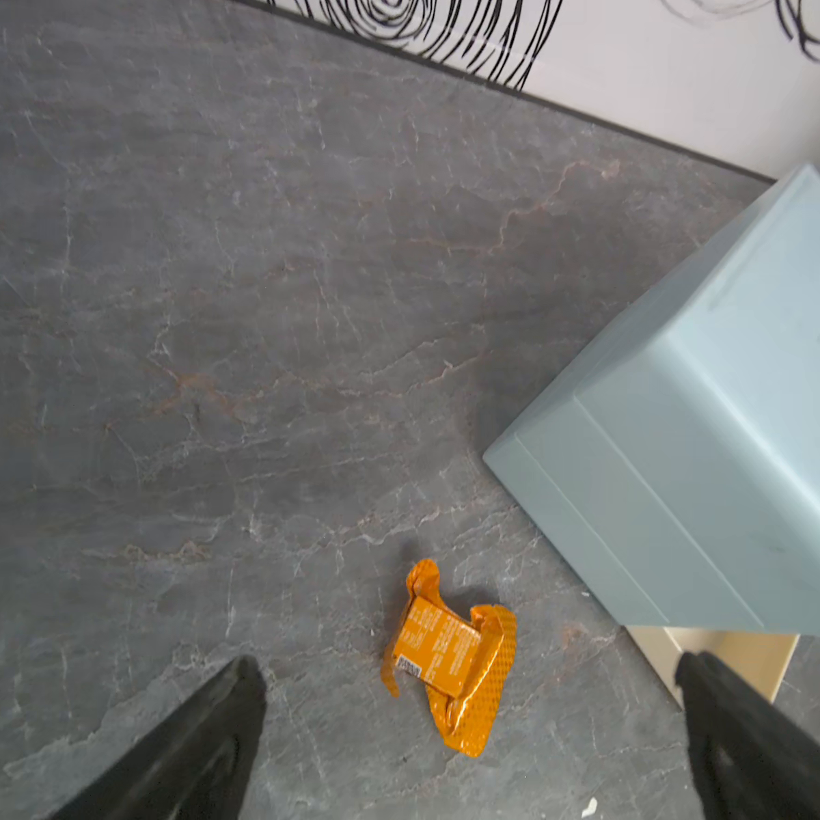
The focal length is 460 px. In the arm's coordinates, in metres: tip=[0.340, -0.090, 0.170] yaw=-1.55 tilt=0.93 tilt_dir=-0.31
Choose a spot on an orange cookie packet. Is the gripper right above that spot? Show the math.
Orange cookie packet: pixel (458, 653)
Going straight down, the gripper lands at: (343, 639)
Offset right in the picture ≈ 0.056 m
Offset up in the picture ≈ -0.006 m
Picture right, in the arm's axes = (cos(yaw), sin(yaw)) = (cos(-1.55), sin(-1.55)) = (0.021, -1.000)
Picture up, in the arm's axes = (-sin(yaw), cos(yaw)) = (1.000, 0.021)
Move = offset right × picture right + offset up × picture up = 0.056 × (0.021, -1.000) + (-0.006) × (1.000, 0.021) = (-0.005, -0.056) m
Target = tip + move = (0.340, -0.090) + (-0.005, -0.056) = (0.335, -0.146) m
Length of the move = √((-0.005)² + (-0.056)²) = 0.056 m
Lined up (within 0.02 m)? 0.056 ≥ 0.02, so no
